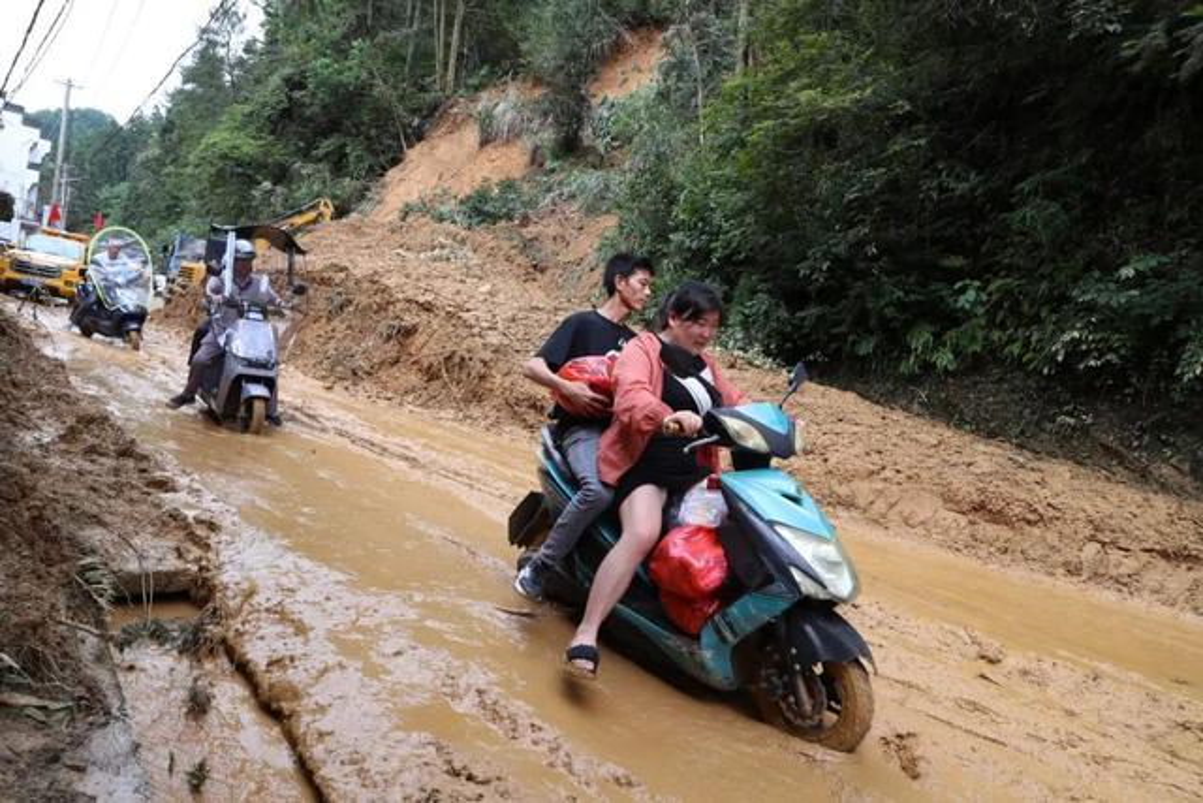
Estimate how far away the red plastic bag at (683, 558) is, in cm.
357.4
